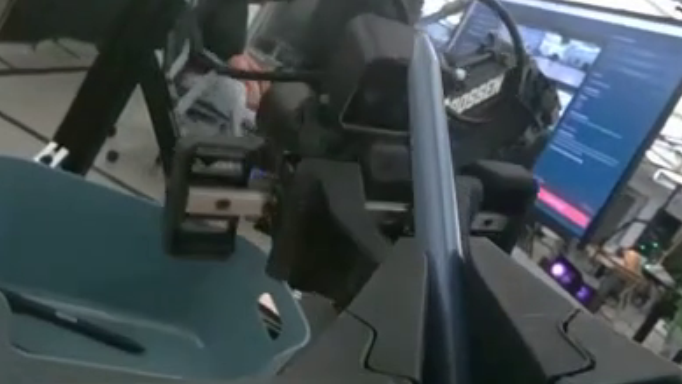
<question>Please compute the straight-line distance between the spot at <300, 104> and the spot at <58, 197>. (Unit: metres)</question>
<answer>That's roughly 0.305 m.</answer>
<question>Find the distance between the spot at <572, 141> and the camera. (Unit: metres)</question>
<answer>Somewhere near 1.014 m.</answer>
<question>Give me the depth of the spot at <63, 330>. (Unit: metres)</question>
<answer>The camera is 0.517 m from the spot at <63, 330>.</answer>
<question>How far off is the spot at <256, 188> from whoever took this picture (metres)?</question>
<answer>Around 0.249 m.</answer>
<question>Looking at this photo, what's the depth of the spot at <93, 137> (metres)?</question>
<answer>It's roughly 0.577 m from the lens.</answer>
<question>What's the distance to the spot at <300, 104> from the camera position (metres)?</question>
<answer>Estimated at 0.302 m.</answer>
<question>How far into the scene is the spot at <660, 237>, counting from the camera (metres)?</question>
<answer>Looks like 4.670 m.</answer>
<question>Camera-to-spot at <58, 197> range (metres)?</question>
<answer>Close to 0.508 m.</answer>
